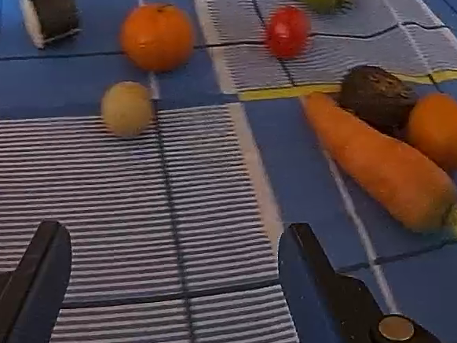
Q: Edge to edge, how wide is the small orange fruit @ column 157, row 34 in cm?
A: A gripper closing on the small orange fruit @ column 157, row 34 needs an opening of about 4.0 cm.
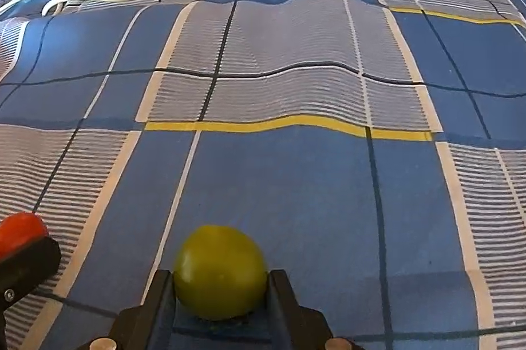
Q: Edge to edge, how wide is the green fruit in cm?
A: A gripper closing on the green fruit needs an opening of about 3.0 cm.
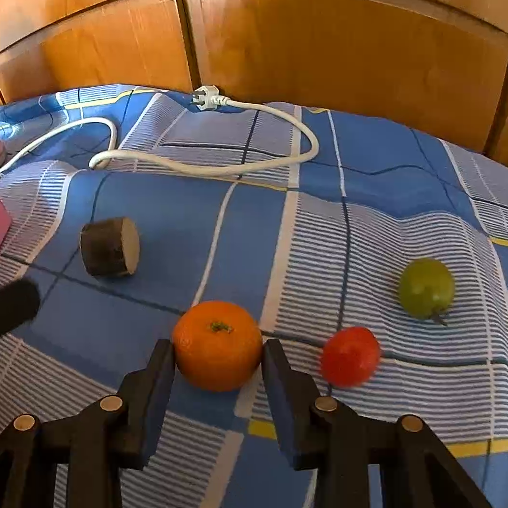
Q: Edge to edge, how wide is the orange in cm?
A: A gripper closing on the orange needs an opening of about 3.4 cm.
